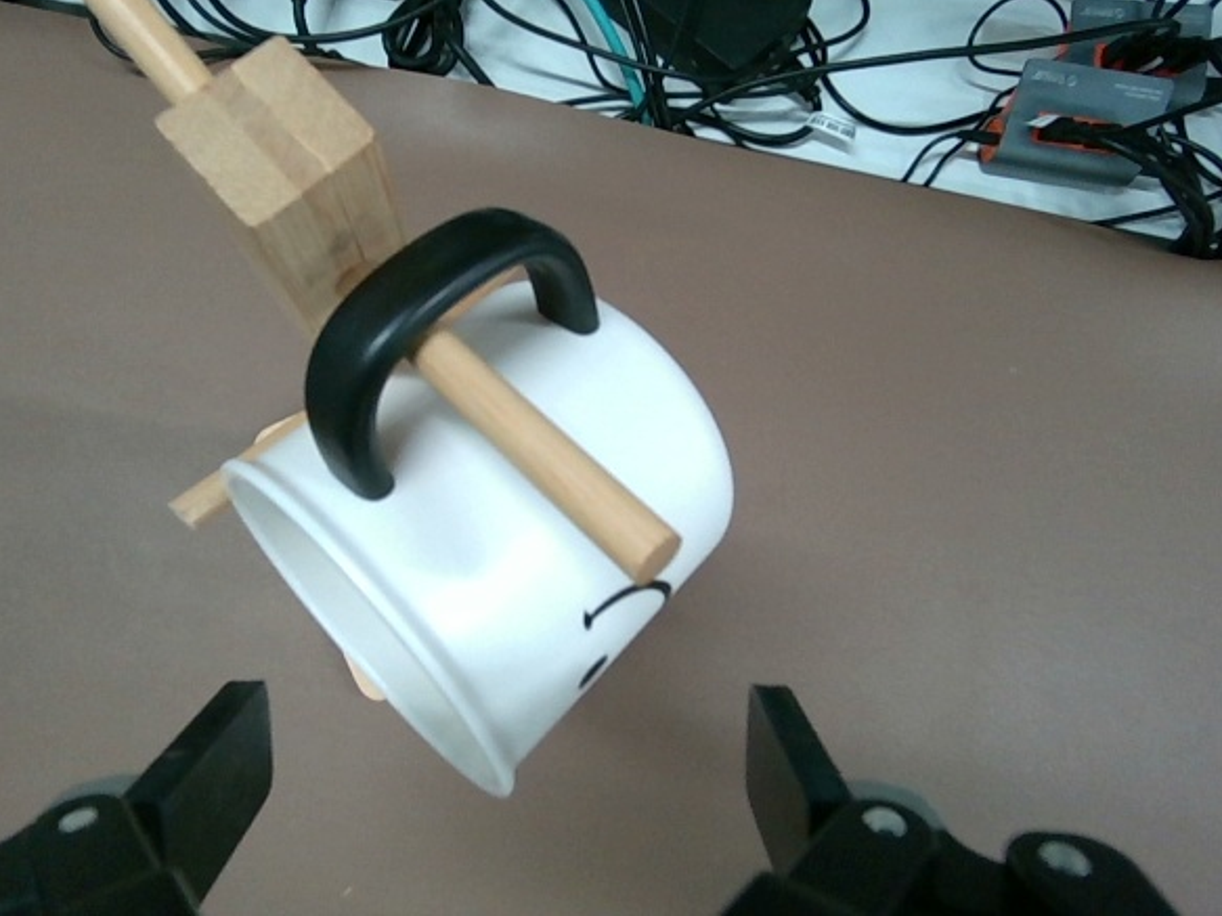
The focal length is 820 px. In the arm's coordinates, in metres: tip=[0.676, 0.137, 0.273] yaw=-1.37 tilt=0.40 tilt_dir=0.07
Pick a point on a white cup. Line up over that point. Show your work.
White cup: at (457, 585)
Where the gripper would land: (509, 729)
Offset right in the image ≈ -0.009 m
Offset up in the image ≈ 0.026 m
Image right, in the arm's axes = (cos(yaw), sin(yaw)) = (cos(-1.37), sin(-1.37)) = (0.199, -0.980)
Image up, in the arm's axes = (-sin(yaw), cos(yaw)) = (0.980, 0.199)
Move = offset right × image right + offset up × image up = -0.009 × (0.199, -0.980) + 0.026 × (0.980, 0.199) = (0.024, 0.014) m
Goal = tip + move = (0.676, 0.137) + (0.024, 0.014) = (0.700, 0.151) m
Distance to move = √(0.024² + 0.014²) = 0.028 m
Lined up before the move (within 0.02 m)? 0.028 ≥ 0.02, so no
